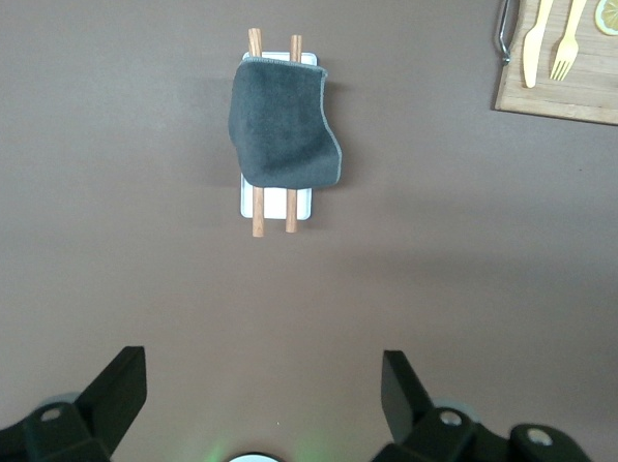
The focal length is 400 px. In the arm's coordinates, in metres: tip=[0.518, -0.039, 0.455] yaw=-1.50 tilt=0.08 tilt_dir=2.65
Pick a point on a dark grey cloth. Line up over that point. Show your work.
Dark grey cloth: at (288, 147)
Spot straight below the gripper: (293, 224)
Error right in the picture ≈ -0.004 m
Error up in the picture ≈ 0.099 m
Picture right, in the arm's axes = (cos(yaw), sin(yaw)) = (cos(-1.50), sin(-1.50)) = (0.071, -0.997)
Picture up, in the arm's axes = (-sin(yaw), cos(yaw)) = (0.997, 0.071)
Move = error right × picture right + error up × picture up = -0.004 × (0.071, -0.997) + 0.099 × (0.997, 0.071) = (0.098, 0.011) m
New position = tip + move = (0.518, -0.039) + (0.098, 0.011) = (0.616, -0.028) m
Length of the move = √(0.098² + 0.011²) = 0.099 m
Lined up before moving (within 0.02 m)? 0.099 ≥ 0.02, so no
